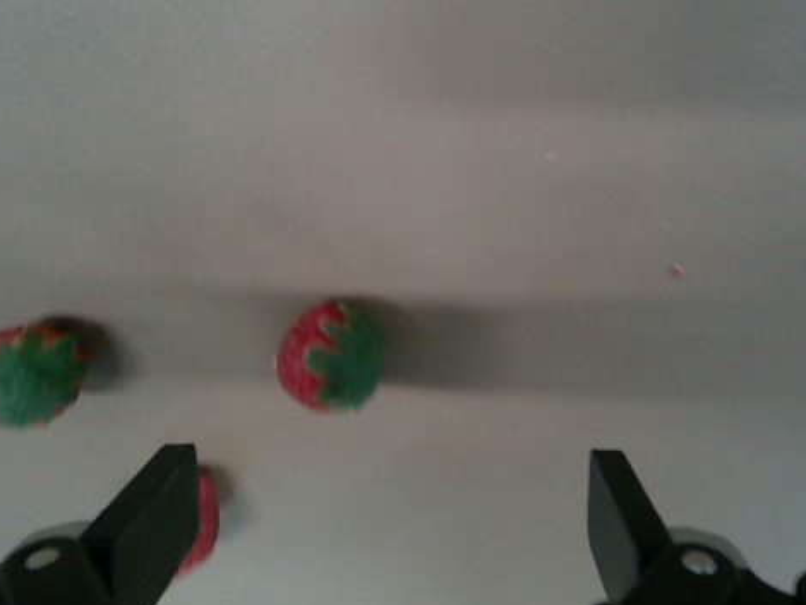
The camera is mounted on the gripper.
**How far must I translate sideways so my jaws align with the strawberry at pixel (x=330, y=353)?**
About 21 millimeters to the left.

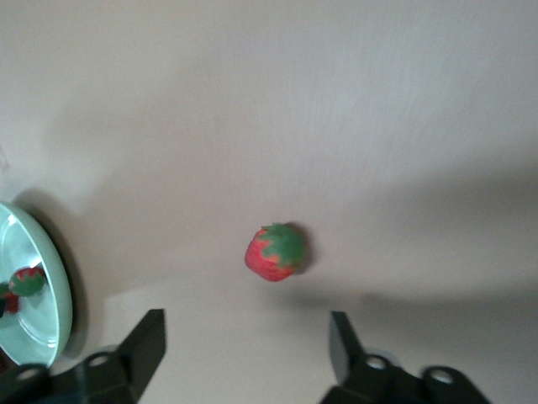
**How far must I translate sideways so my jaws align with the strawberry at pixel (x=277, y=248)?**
About 15 millimeters to the right.

